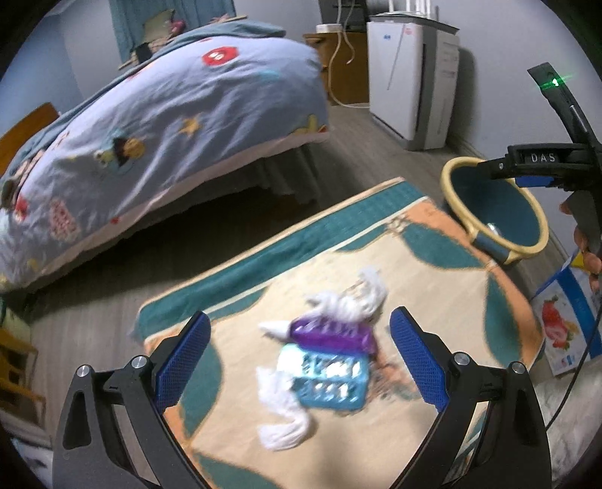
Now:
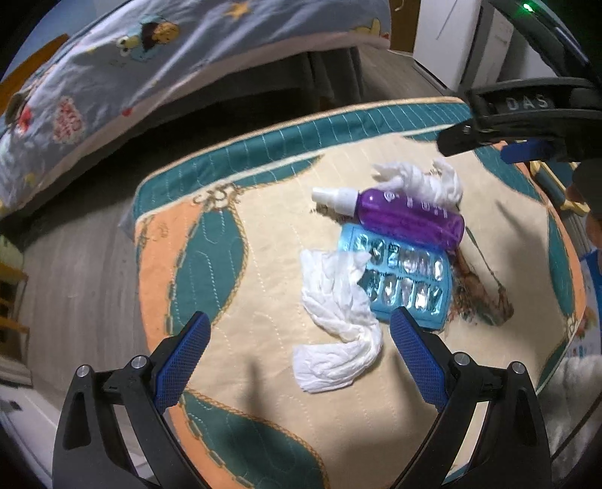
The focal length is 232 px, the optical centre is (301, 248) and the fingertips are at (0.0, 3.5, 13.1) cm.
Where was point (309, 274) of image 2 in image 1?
[261, 383]
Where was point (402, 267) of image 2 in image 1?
[325, 373]
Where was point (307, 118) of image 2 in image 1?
[256, 249]
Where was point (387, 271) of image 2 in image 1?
[313, 377]
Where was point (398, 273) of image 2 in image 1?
[321, 377]
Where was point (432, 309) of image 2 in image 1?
[350, 397]
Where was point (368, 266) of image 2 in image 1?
[298, 376]
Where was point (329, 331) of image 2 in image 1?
[278, 416]
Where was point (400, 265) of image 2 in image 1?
[323, 371]
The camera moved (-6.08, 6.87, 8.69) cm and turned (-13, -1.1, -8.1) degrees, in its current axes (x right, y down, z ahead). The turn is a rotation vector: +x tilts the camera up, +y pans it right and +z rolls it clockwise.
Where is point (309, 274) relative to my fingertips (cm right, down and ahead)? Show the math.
Match in image 1: (261, 383)
Lens distortion: too large to triangulate
Depth ≈ 16.0 cm
Right of the camera = (x - centre x) * depth / focal length = (309 - 301) * 16.0 / 232 = 0.6 cm
Down from the camera = (y - centre y) * depth / focal length = (274 - 248) * 16.0 / 232 = 1.8 cm
From the fingertips = (right, down, depth) - fingertips = (0.6, 1.8, 16.0) - (0.0, 3.5, 13.1) = (0.6, -1.7, 2.9) cm
Would closing now pinch that exact spot? no
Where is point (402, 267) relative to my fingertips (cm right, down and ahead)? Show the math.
Match in image 1: (325, 373)
Lens distortion: too large to triangulate
Depth ≈ 16.2 cm
Right of the camera ≈ 7.6 cm
Down from the camera ≈ 1.4 cm
From the fingertips = (right, down, depth) - fingertips = (7.6, 1.4, 16.2) - (0.0, 3.5, 13.1) = (7.6, -2.1, 3.1) cm
Would closing now pinch that exact spot? no
